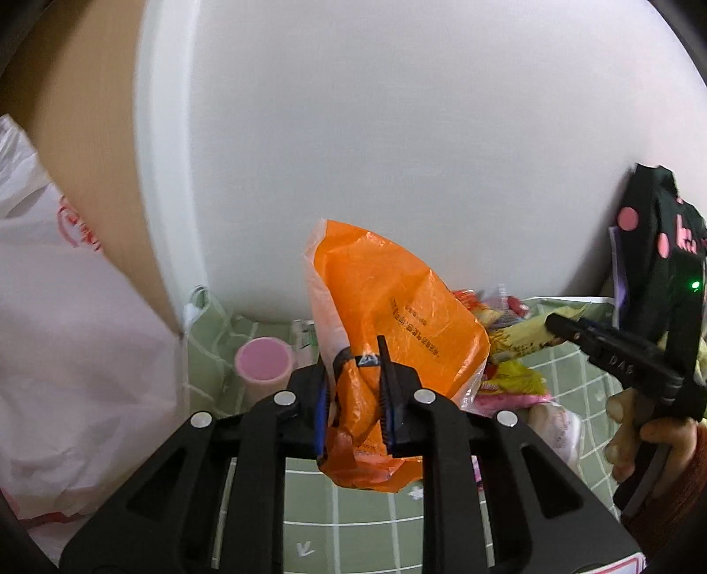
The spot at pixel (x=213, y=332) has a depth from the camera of 224 mm.
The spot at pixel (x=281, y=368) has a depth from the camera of 205 mm.
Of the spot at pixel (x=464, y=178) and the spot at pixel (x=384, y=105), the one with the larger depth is the spot at pixel (x=464, y=178).
